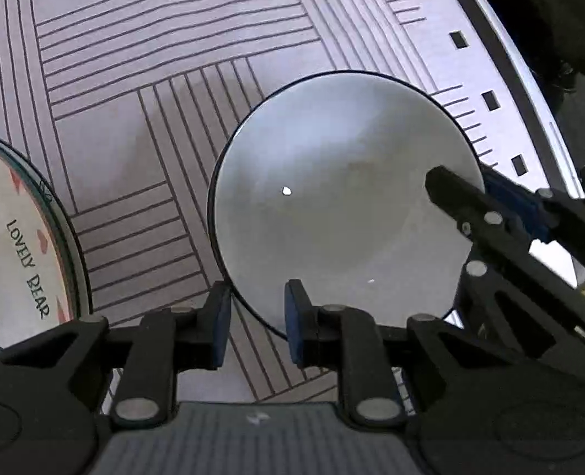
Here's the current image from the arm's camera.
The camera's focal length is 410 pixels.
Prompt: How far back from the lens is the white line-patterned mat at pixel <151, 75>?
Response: about 22.9 cm

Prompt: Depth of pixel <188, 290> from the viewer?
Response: about 22.0 cm

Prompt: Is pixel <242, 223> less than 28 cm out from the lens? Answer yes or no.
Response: yes

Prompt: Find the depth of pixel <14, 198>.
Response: about 16.5 cm

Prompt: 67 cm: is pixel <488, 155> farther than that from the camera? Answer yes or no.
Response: no

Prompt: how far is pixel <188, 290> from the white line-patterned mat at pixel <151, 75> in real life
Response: about 13.2 cm

